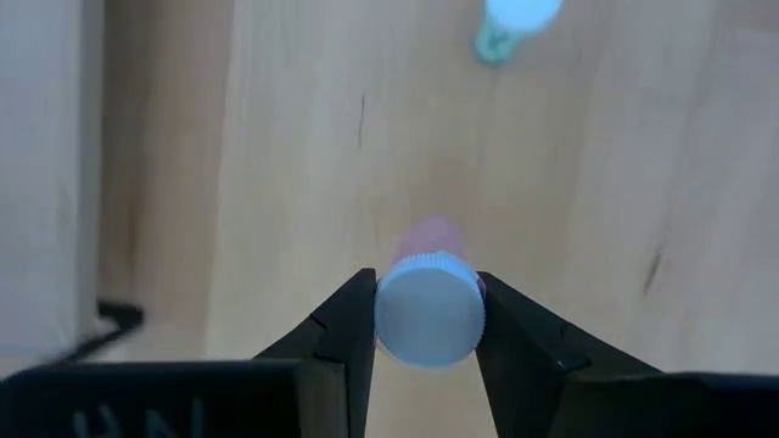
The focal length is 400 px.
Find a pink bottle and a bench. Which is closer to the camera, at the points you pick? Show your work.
Pink bottle: at (429, 313), depth ≈ 8.9 cm
Bench: at (269, 158), depth ≈ 21.2 cm
Comparison: 8.9 < 21.2
Closer to the camera: pink bottle
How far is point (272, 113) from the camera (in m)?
0.21
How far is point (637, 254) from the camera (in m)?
0.20
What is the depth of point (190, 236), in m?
0.22
